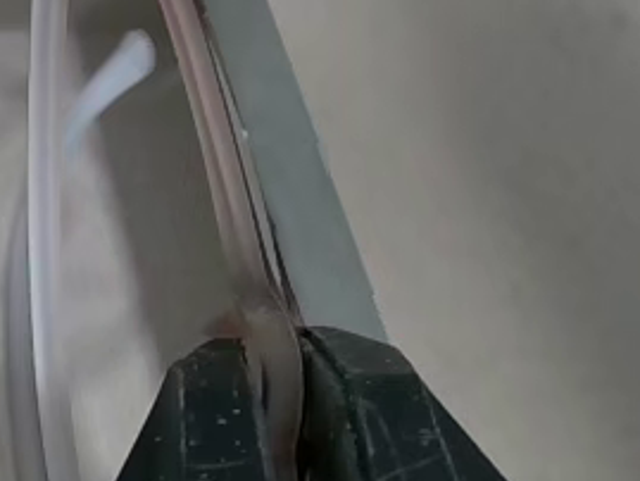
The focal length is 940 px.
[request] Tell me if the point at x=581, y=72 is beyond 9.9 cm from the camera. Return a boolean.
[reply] true
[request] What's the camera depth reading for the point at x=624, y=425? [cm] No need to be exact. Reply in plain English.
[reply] 18 cm from the camera.
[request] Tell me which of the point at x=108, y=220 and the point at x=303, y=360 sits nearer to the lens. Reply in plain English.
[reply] Pretty sure it's the point at x=303, y=360.
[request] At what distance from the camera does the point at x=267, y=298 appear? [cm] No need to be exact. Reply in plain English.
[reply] Roughly 10 cm from the viewpoint.
